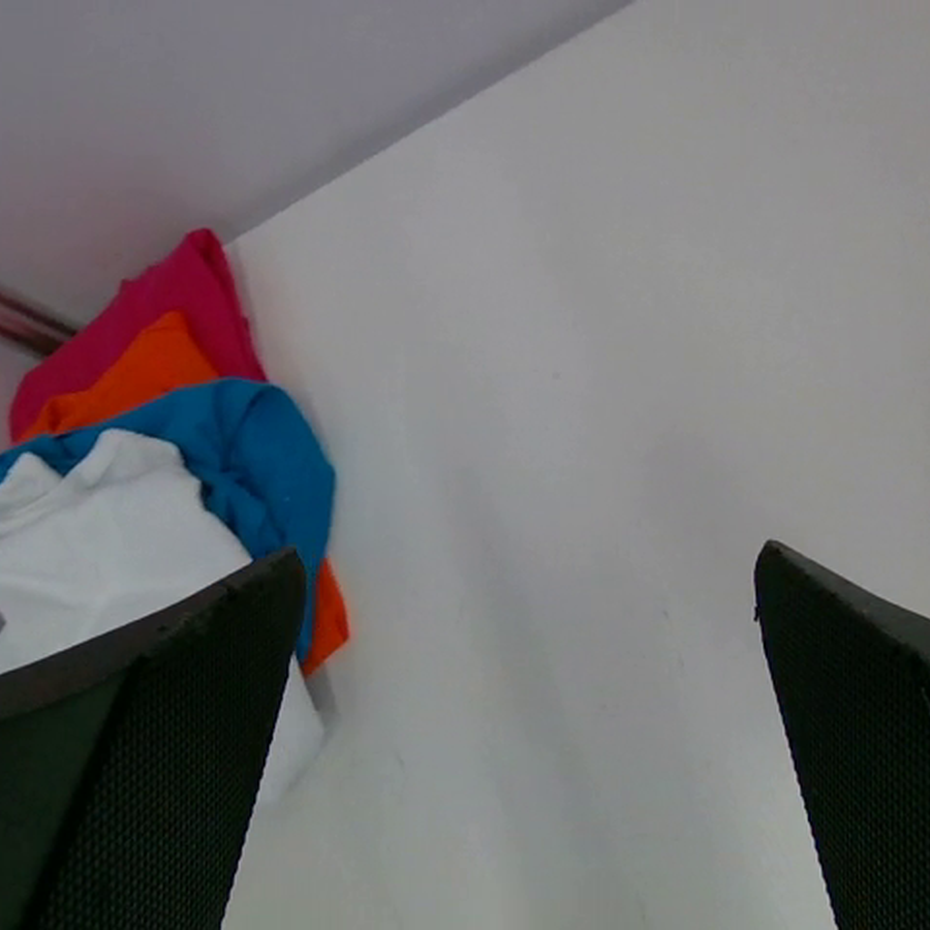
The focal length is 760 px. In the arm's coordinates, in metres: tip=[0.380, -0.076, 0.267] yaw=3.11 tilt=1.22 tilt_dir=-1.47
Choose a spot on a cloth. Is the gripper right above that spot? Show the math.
Cloth: at (88, 551)
Spot straight below the gripper: (702, 653)
Offset right in the picture ≈ -0.318 m
Offset up in the picture ≈ 0.058 m
Picture right, in the arm's axes = (cos(yaw), sin(yaw)) = (cos(3.11), sin(3.11)) = (-1.000, 0.032)
Picture up, in the arm's axes = (-sin(yaw), cos(yaw)) = (-0.032, -1.000)
Move = offset right · picture right + offset up · picture up = -0.318 · (-1.000, 0.032) + 0.058 · (-0.032, -1.000) = (0.316, -0.068) m
New position = tip + move = (0.380, -0.076) + (0.316, -0.068) = (0.696, -0.144) m
Length of the move = √(0.316² + (-0.068)²) = 0.323 m
Lined up (within 0.02 m)? 0.323 ≥ 0.02, so no
